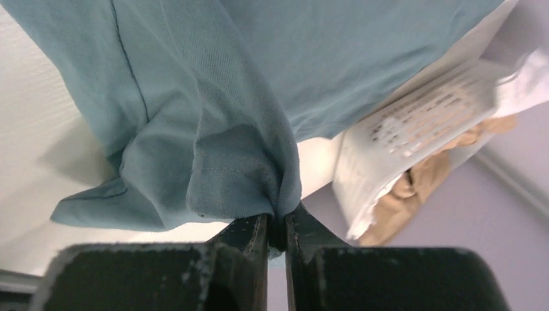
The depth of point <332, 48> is 10.0 in.
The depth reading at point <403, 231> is 21.6 in.
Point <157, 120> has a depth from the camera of 7.9 in.
